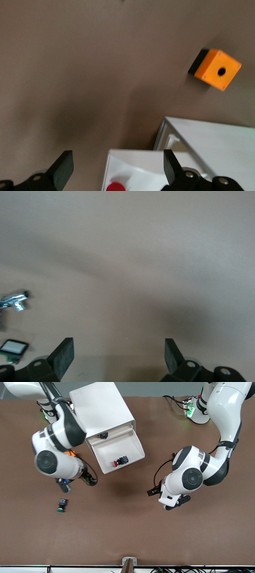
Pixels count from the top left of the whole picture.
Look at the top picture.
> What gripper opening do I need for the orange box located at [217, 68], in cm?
10.0
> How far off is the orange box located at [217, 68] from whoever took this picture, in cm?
35.7
